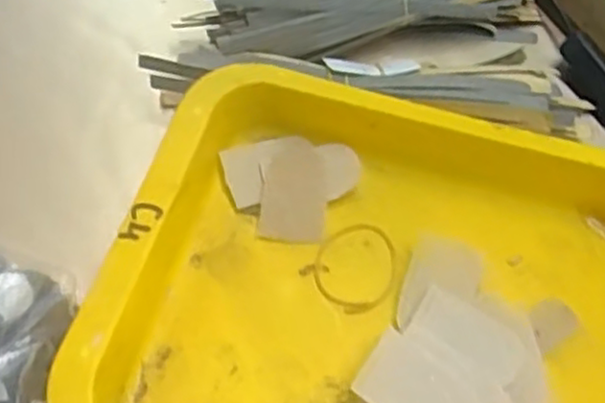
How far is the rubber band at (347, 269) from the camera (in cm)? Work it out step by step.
Endpoints: (387, 235), (325, 299)
True size ≈ 4.4 cm
Size in pixels = √((387 - 325)² + (299 - 235)²) = 89 px
Focal length ≈ 720 px
Depth = focal length × true size / size in pixels = 720 × 4.4 / 89 = 35.6 cm
